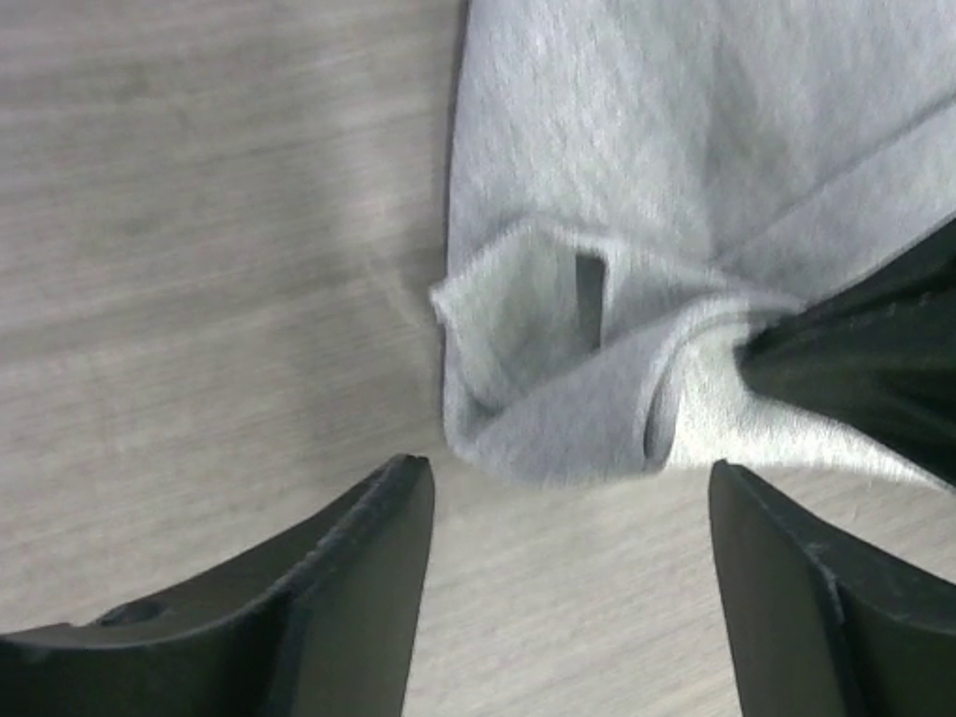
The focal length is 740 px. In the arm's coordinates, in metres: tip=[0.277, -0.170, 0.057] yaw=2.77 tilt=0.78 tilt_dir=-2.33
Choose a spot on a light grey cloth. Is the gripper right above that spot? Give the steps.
Light grey cloth: pixel (712, 125)
Where the gripper would land: (553, 464)
Error right in the picture ≈ 0.053 m
Error up in the picture ≈ 0.079 m
Picture right, in the arm's axes = (cos(yaw), sin(yaw)) = (cos(2.77), sin(2.77)) = (-0.932, 0.363)
Picture up, in the arm's axes = (-sin(yaw), cos(yaw)) = (-0.363, -0.932)
Move = error right * picture right + error up * picture up = 0.053 * (-0.932, 0.363) + 0.079 * (-0.363, -0.932) = (-0.078, -0.054) m
Goal = tip + move = (0.277, -0.170) + (-0.078, -0.054) = (0.199, -0.224) m
Distance to move = sqrt((-0.078)^2 + (-0.054)^2) = 0.095 m
Lined up (within 0.02 m)? 0.095 >= 0.02, so no
